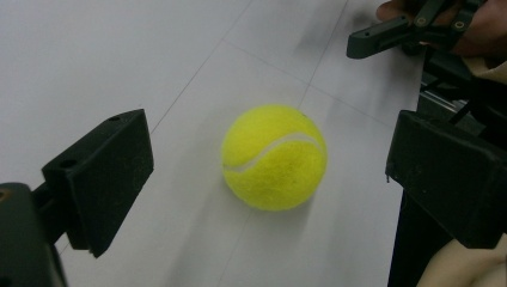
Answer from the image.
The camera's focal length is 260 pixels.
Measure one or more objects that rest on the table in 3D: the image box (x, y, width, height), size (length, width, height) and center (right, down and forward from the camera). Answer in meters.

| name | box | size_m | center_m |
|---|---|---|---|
| yellow tennis ball | [221, 105, 105, 105] | [0.060, 0.053, 0.065] | [0.008, 0.015, 0.166] |

